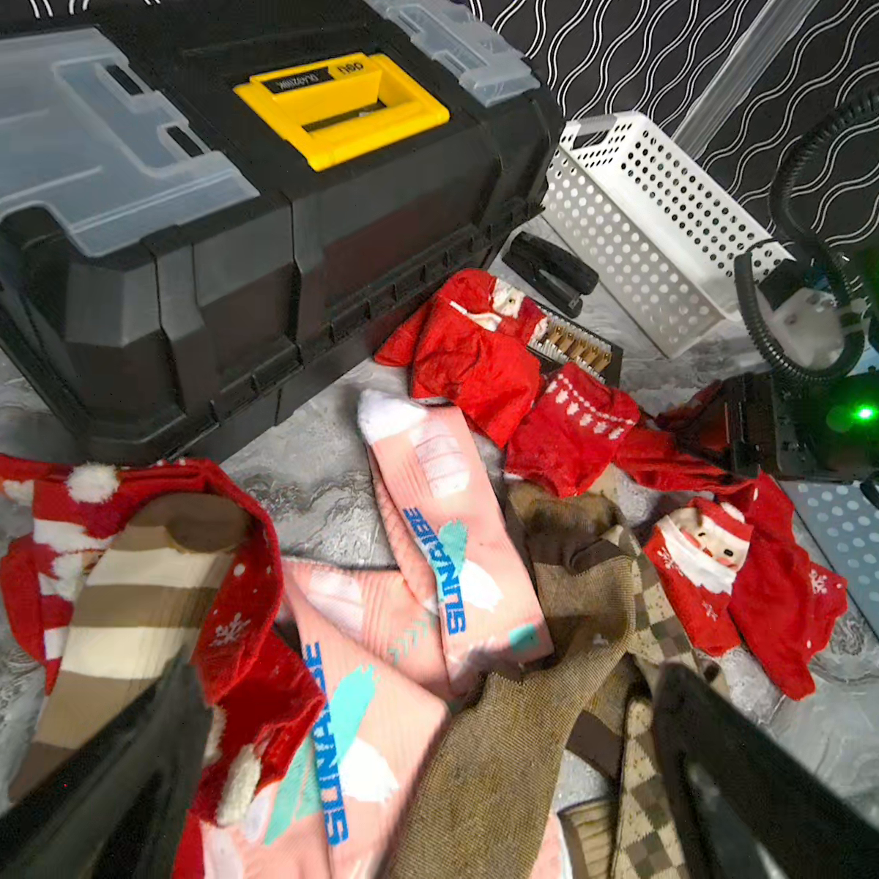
Laterally, the tan-brown sock at column 135, row 610 lies away from the gripper tips by 16.0 centimetres to the left.
The camera depth at the tan-brown sock at column 135, row 610 is 26.5 centimetres.
